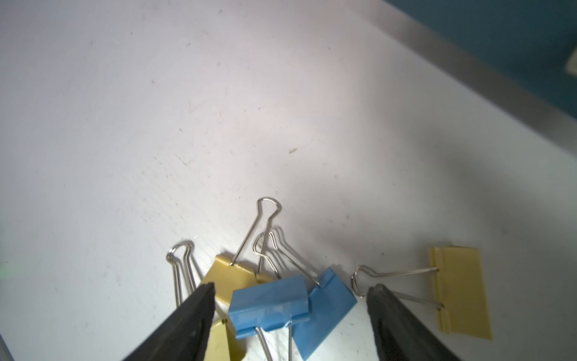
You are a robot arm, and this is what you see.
Could you estimate how far the yellow clip located at [457, 279] is from the fingertips of the gripper (cm)? Answer: Something like 11.9 centimeters.
